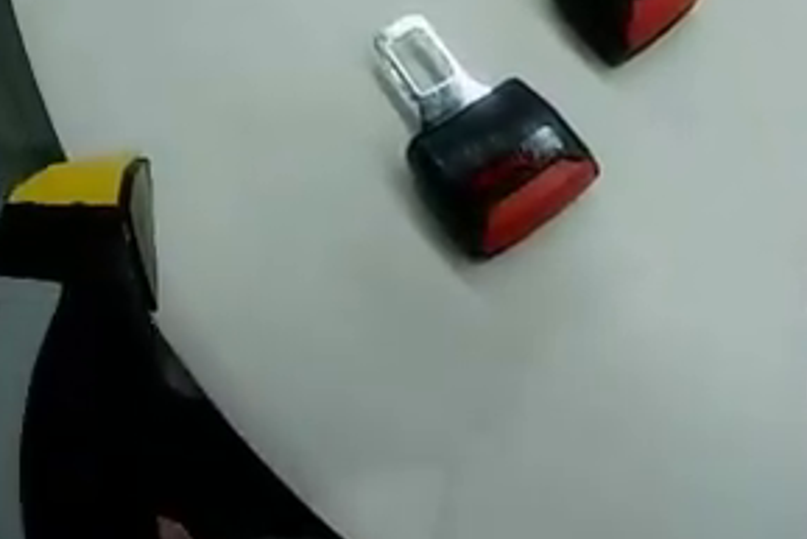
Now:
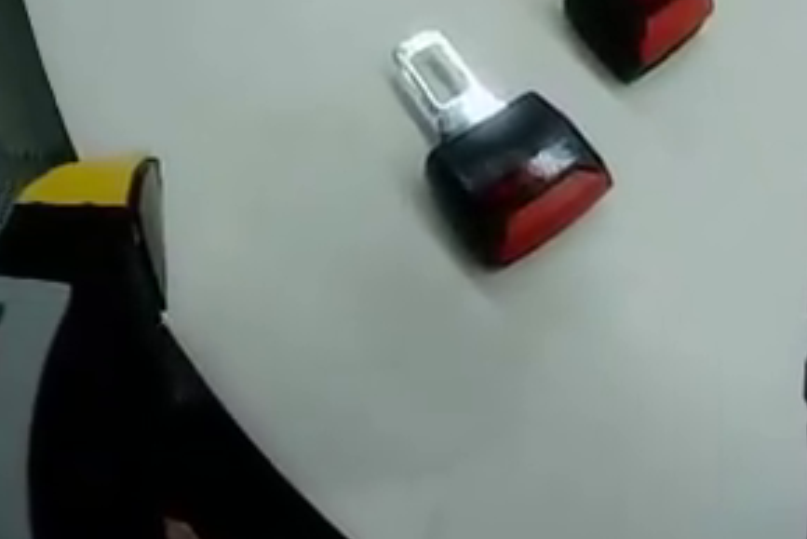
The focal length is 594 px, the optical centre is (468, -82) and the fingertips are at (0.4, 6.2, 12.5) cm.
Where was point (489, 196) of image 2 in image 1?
[472, 184]
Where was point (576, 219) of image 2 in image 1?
[562, 208]
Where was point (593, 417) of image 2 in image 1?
[584, 409]
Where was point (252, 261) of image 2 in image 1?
[239, 252]
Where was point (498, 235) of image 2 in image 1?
[482, 225]
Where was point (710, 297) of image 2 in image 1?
[705, 285]
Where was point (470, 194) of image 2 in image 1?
[452, 182]
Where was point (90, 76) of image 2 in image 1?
[79, 73]
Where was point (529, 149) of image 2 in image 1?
[512, 137]
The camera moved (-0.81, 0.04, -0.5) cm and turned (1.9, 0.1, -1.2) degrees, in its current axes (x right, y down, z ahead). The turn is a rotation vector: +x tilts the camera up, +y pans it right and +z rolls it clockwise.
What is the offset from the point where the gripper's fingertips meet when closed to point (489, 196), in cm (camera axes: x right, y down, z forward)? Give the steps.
Same point in image 1: (472, 184)
Lens distortion: too large to triangulate
Depth by eye ~ 17.5 cm
Right of the camera ~ 0.7 cm
Down from the camera ~ 8.9 cm
Offset = (right, down, depth) - fingertips = (0.7, 8.9, 17.5) - (0.4, 6.2, 12.5) = (0.3, 2.7, 5.0) cm
Between the fingers? no
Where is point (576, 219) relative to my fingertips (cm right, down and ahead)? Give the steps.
Same point in image 1: (562, 208)
Lens distortion: too large to triangulate
Depth by eye ~ 18.9 cm
Right of the camera ~ 3.8 cm
Down from the camera ~ 10.7 cm
Offset = (right, down, depth) - fingertips = (3.8, 10.7, 18.9) - (0.4, 6.2, 12.5) = (3.4, 4.5, 6.4) cm
Between the fingers? no
